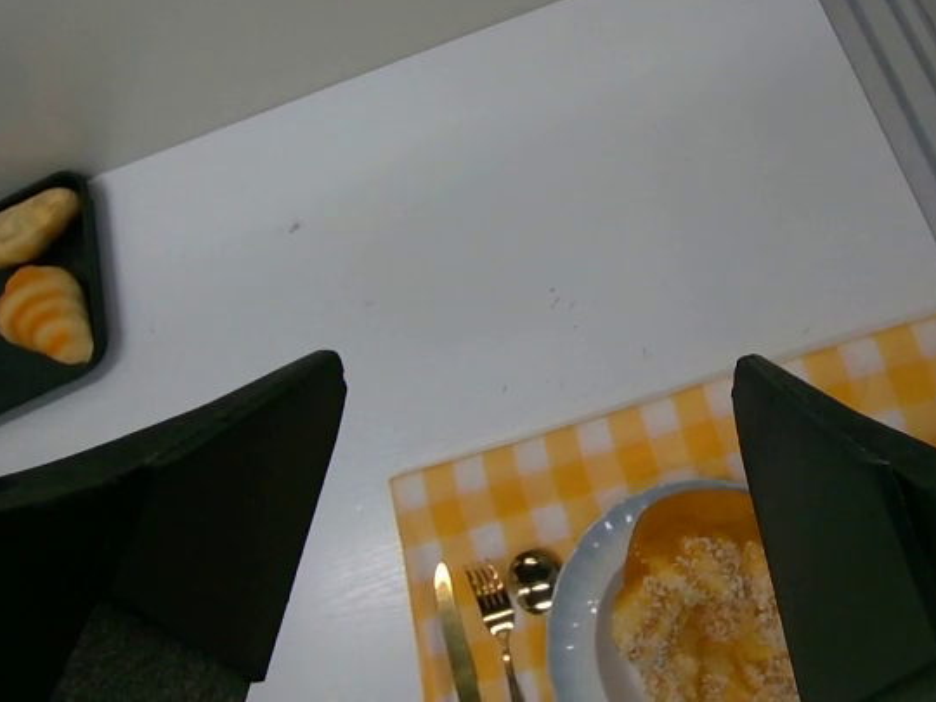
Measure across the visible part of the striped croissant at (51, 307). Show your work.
True span ≈ 7.8 cm
Edges: (35, 350), (66, 273)
Span in pixels = √((66 - 35)² + (350 - 273)²) = 83 px
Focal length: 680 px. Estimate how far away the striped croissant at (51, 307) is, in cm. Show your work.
Distance from the camera = focal length × true span / span in pixels = 680 × 7.8 / 83 = 63.9 cm
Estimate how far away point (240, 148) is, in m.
0.690
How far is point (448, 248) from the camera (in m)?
0.599
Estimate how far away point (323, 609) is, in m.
0.528
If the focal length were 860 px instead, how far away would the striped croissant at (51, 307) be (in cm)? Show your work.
Distance from the camera = focal length × true span / span in pixels = 860 × 7.8 / 83 = 80.8 cm
